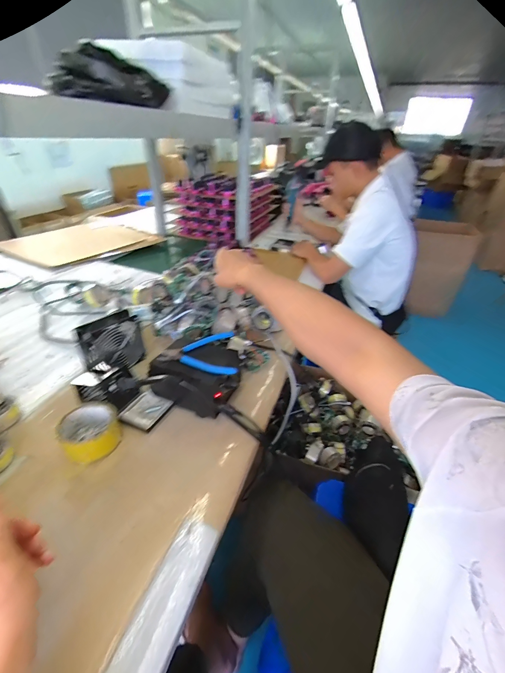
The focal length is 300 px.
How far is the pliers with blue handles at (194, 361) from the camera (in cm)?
57.3
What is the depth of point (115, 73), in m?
0.651
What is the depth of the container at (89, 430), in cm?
49.1
